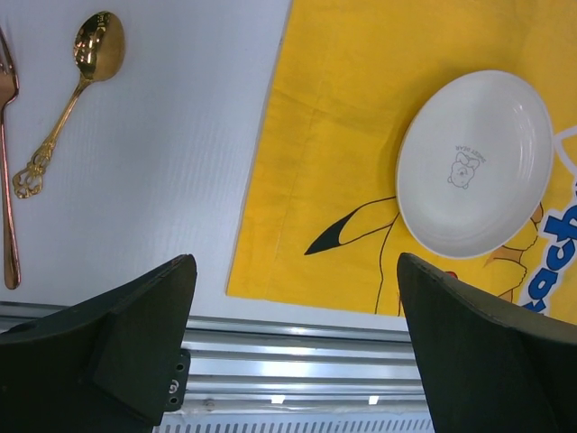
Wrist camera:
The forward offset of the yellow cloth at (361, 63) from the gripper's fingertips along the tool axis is 24.4cm.
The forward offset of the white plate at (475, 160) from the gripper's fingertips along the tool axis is 22.2cm.
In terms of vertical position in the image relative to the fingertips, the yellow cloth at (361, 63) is further up.
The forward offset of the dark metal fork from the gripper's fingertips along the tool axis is 8.6cm.
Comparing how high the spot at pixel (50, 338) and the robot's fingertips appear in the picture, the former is lower.
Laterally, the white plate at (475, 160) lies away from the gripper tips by 20.1cm to the right.
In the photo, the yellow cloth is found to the right of the gripper.
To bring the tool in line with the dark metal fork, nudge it left.
